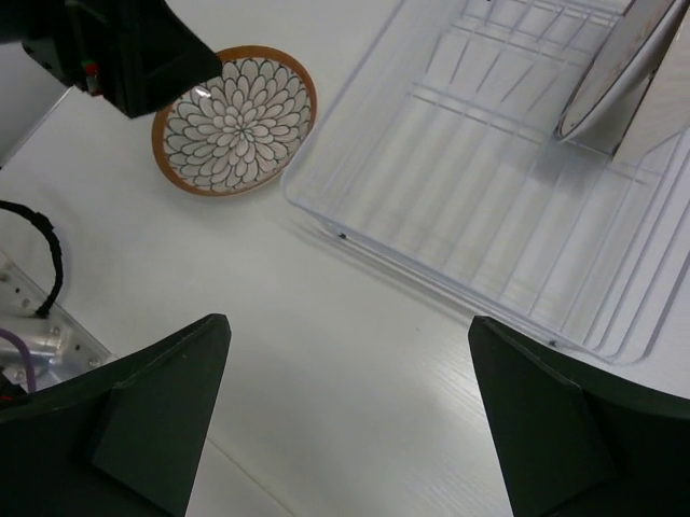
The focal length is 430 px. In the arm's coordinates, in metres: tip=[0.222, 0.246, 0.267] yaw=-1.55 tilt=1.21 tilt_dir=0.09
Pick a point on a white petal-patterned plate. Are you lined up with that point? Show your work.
White petal-patterned plate: pixel (233, 131)
Going straight down, the gripper lands at: (403, 381)
Offset right in the picture ≈ -0.193 m
Offset up in the picture ≈ 0.300 m
Picture right, in the arm's axes = (cos(yaw), sin(yaw)) = (cos(-1.55), sin(-1.55)) = (0.021, -1.000)
Picture up, in the arm's axes = (-sin(yaw), cos(yaw)) = (1.000, 0.021)
Move = offset right · picture right + offset up · picture up = -0.193 · (0.021, -1.000) + 0.300 · (1.000, 0.021) = (0.296, 0.199) m
Target = tip + move = (0.222, 0.246) + (0.296, 0.199) = (0.518, 0.445) m
Distance to move = √(0.296² + 0.199²) = 0.357 m
Lined up (within 0.02 m)? 0.357 ≥ 0.02, so no
